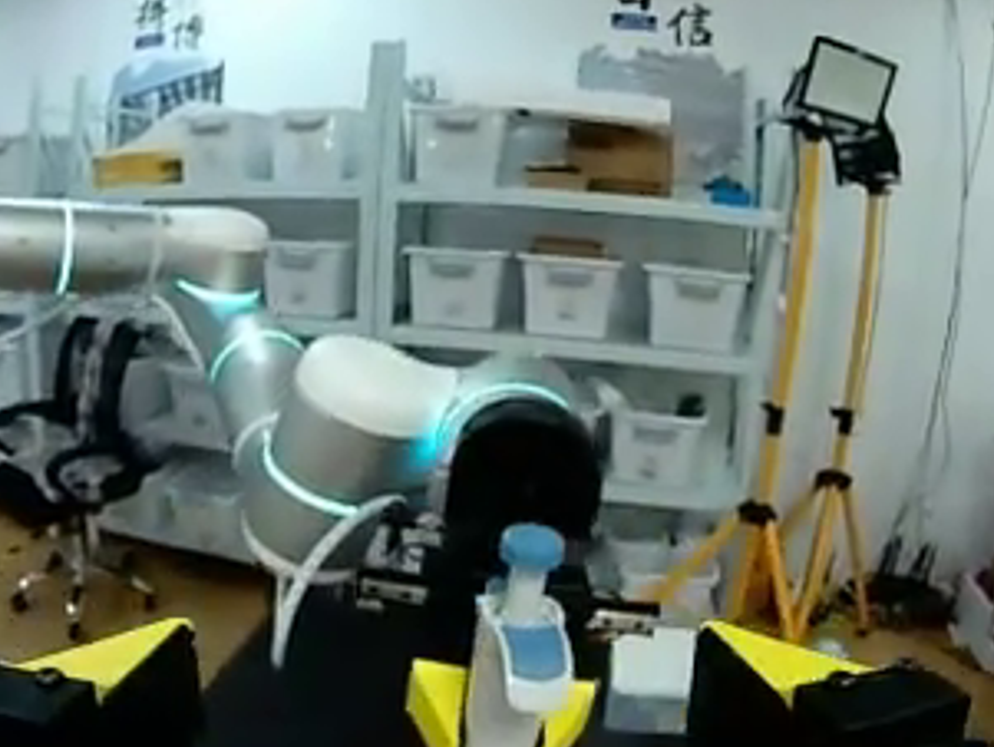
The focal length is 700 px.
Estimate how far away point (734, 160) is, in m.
2.184
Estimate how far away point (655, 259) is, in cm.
224.0
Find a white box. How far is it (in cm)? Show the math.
Pixel: (454, 282)
Edges: (411, 289), (500, 289)
Size in the image = 500 − 411 = 89 px
Real size ≈ 25.4 cm
Distance from the camera = focal length × real size / size in the image = 700 × 25.4 / 89 = 199.8 cm
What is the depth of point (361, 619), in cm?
88.3
